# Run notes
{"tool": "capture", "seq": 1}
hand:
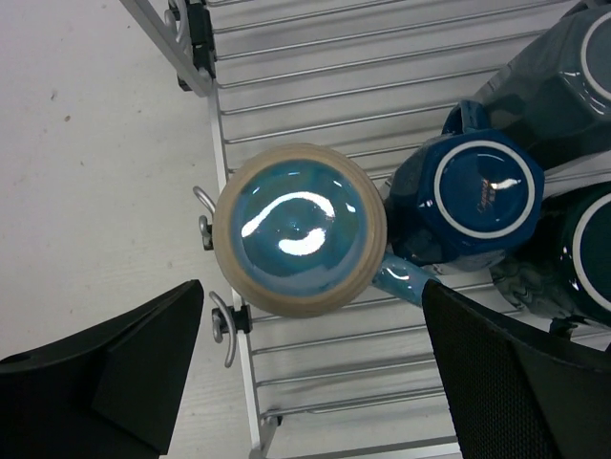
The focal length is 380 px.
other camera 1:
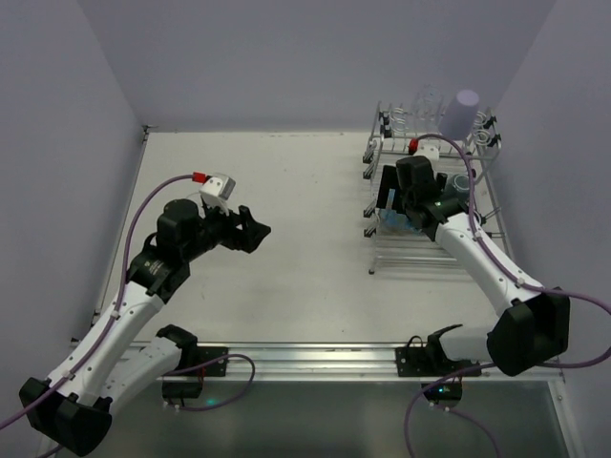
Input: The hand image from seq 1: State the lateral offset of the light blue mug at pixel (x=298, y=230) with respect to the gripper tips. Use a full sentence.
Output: The off-center distance of the light blue mug at pixel (x=298, y=230) from the gripper centerline is 0.005 meters left.
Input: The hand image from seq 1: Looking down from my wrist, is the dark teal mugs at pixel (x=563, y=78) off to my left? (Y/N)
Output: N
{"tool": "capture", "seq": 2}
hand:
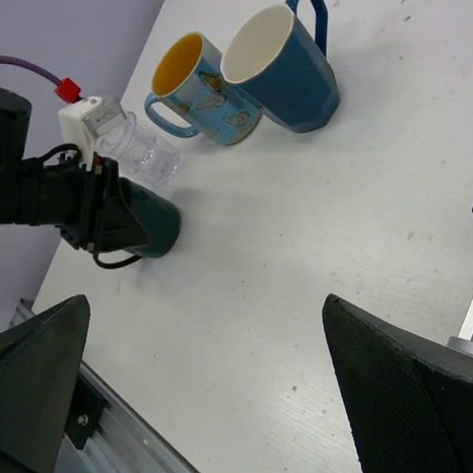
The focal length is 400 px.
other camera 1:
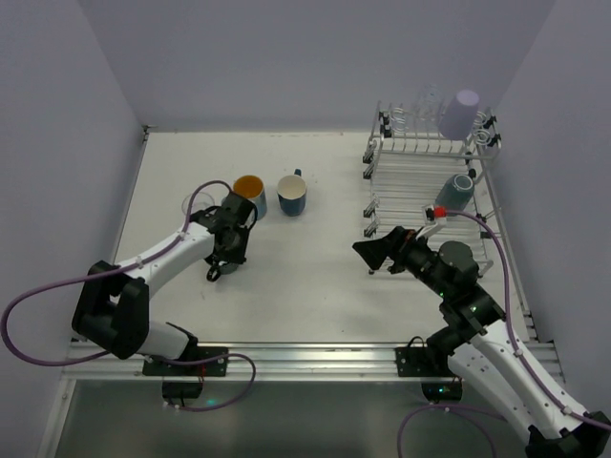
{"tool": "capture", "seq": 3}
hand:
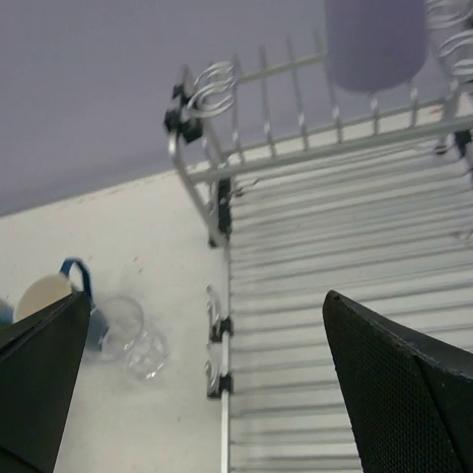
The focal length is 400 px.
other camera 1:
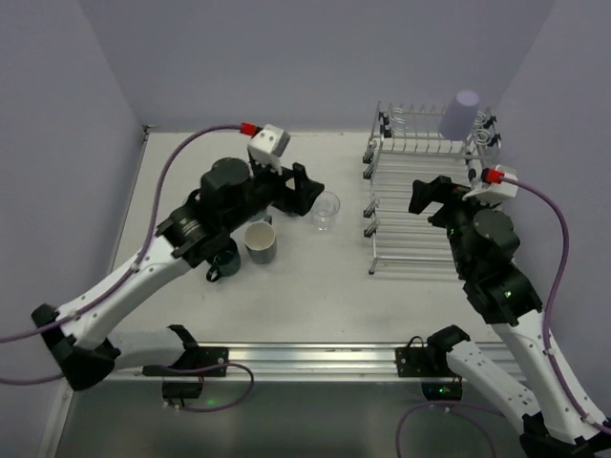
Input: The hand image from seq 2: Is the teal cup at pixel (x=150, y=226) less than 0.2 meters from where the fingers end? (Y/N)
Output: N
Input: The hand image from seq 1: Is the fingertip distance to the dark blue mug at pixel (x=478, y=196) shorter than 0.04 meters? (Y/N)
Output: N
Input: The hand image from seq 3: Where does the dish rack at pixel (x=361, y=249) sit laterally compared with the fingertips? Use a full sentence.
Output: Compared with the fingertips, the dish rack at pixel (x=361, y=249) sits off to the side by 0.201 meters right.
